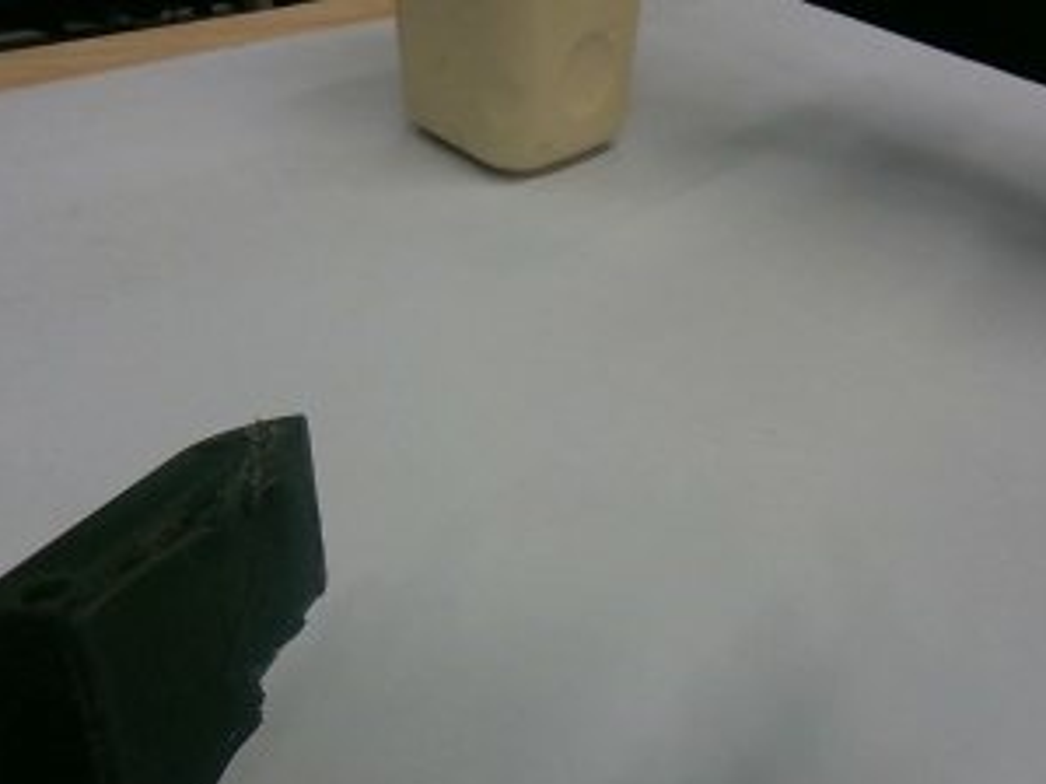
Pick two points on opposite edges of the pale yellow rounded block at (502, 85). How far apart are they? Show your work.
True span ~ 9.6 cm
Edge pixels: (404, 85), (627, 85)
Span in the image = 627 - 404 = 223 px
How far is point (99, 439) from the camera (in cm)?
19.8
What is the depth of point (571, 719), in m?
0.162
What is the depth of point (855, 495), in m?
0.221
